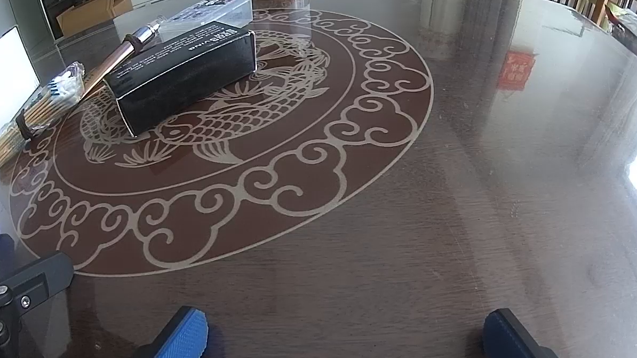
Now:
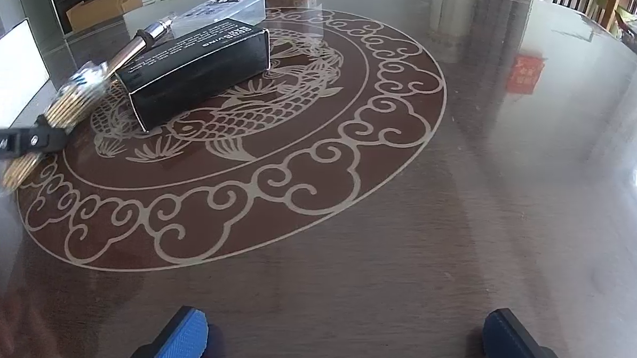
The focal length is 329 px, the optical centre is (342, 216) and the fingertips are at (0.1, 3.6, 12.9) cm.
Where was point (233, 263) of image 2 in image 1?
[223, 266]
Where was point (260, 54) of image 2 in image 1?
[246, 56]
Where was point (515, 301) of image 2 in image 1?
[507, 300]
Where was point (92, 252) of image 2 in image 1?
[83, 258]
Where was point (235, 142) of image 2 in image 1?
[221, 145]
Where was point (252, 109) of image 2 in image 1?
[238, 112]
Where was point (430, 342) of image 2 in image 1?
[420, 342]
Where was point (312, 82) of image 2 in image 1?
[298, 83]
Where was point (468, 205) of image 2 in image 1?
[459, 203]
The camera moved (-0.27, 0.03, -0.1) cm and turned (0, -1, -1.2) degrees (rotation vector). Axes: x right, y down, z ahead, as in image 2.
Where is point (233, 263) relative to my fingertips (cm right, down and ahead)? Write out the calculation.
Match in image 1: (223, 266)
Lens distortion: small
Without the rotation = (223, 266) rotated by (0, 1, 1.2) degrees = (228, 263)
Disparity in x = 228 - 233 = -5 px, too small to triangulate
Depth by eye ~ 13.1 cm
Right of the camera ~ -4.5 cm
Down from the camera ~ 2.0 cm
Offset = (right, down, depth) - fingertips = (-4.5, 2.0, 13.1) - (0.1, 3.6, 12.9) = (-4.6, -1.6, 0.2) cm
Is that point where the fingertips would close? maybe
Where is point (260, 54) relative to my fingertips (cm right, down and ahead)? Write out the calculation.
Match in image 1: (246, 56)
Lens distortion: too large to triangulate
Depth by eye ~ 20.8 cm
Right of the camera ~ -5.9 cm
Down from the camera ~ -11.5 cm
Offset = (right, down, depth) - fingertips = (-5.9, -11.5, 20.8) - (0.1, 3.6, 12.9) = (-6.0, -15.1, 7.9) cm
Is that point where the fingertips would close? no
